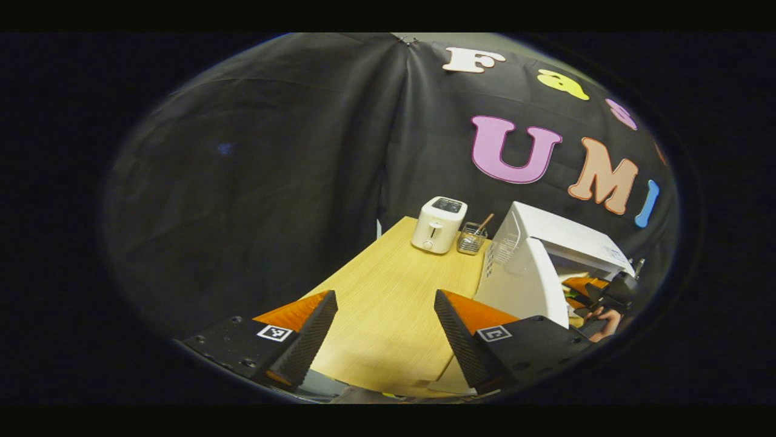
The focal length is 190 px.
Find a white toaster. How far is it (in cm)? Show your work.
Position in the image: (438, 223)
Opposite edges: (418, 217), (457, 231)
Size in the image = √((457 − 418)² + (231 − 217)²) = 41 px
Physical size ≈ 12.4 cm
Distance from the camera = focal length × physical size / size in the image = 190 × 12.4 / 41 = 57.5 cm
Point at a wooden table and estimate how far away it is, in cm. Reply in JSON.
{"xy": [388, 284], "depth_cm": 45.6}
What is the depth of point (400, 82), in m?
0.624
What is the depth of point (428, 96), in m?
0.617
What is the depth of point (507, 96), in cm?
45.9
